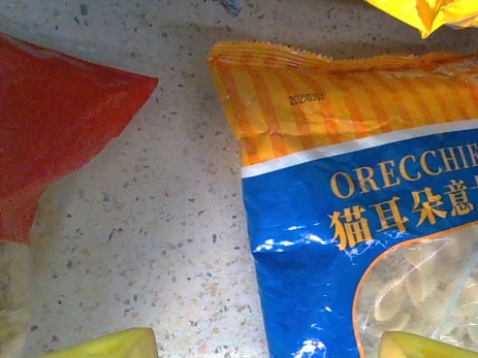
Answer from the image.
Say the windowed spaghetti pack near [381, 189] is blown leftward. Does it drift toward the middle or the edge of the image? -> the middle
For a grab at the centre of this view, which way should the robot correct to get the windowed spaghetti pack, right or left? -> right
